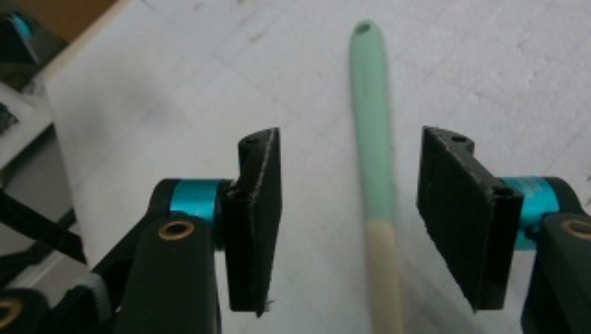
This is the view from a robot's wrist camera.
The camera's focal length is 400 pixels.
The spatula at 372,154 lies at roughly 15 cm from the camera.
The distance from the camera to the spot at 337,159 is 16 cm.
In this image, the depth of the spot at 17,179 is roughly 177 cm.
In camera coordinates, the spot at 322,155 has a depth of 16 cm.
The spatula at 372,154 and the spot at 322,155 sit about 2 cm from each other.
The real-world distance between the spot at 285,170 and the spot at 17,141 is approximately 208 cm.
